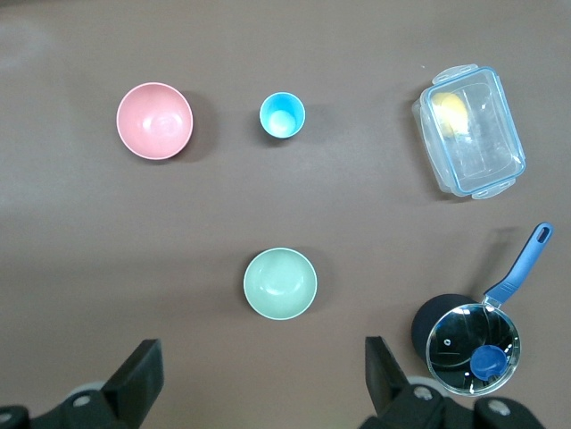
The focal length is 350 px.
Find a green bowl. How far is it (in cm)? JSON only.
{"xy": [280, 277], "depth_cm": 67.7}
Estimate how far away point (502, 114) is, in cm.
62.1
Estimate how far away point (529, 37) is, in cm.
65.6
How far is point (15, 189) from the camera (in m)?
0.669
